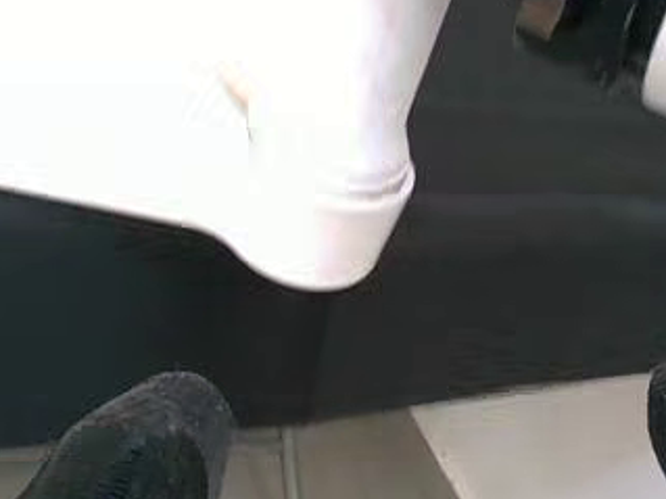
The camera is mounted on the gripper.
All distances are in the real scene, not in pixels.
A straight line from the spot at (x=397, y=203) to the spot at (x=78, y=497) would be 20 centimeters long.
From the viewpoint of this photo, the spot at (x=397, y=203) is 26 centimeters away.
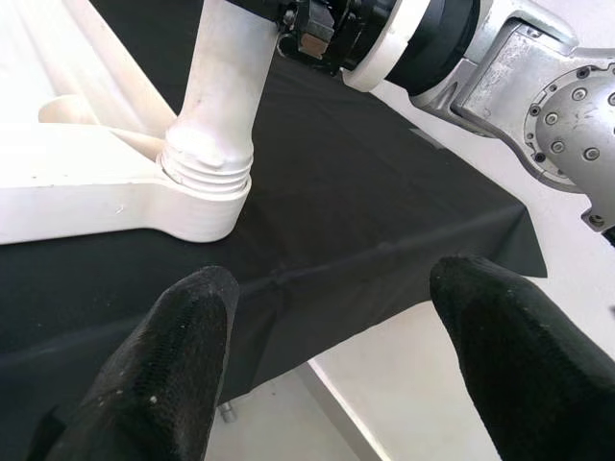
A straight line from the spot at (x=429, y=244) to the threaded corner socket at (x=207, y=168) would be 24 centimeters long.
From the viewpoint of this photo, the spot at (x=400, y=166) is 49 centimeters away.
